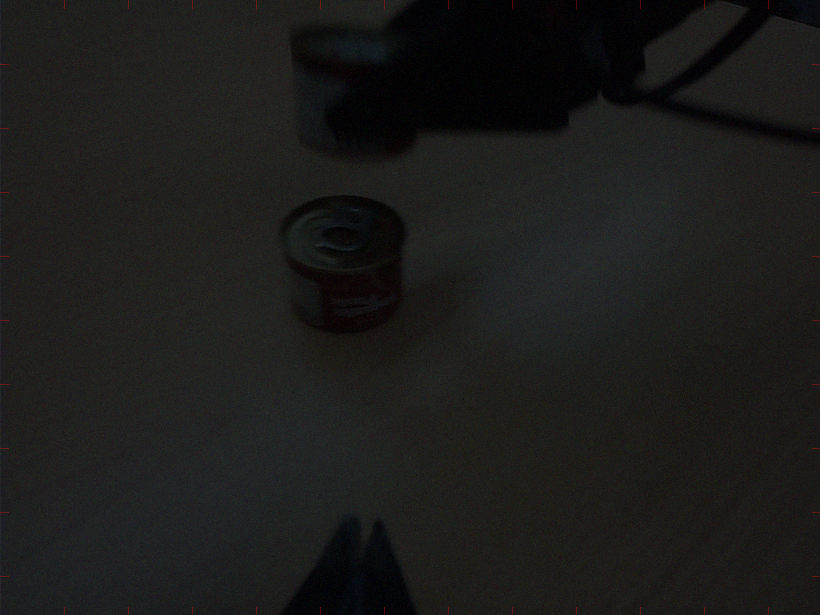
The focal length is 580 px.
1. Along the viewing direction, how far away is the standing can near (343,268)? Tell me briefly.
I'd say 9.3 in.
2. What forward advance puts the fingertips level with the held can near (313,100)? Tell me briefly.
I'd say 6.8 in.
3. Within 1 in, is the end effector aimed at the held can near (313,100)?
Nope.
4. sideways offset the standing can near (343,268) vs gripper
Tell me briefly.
I'd say 0.9 in to the left.
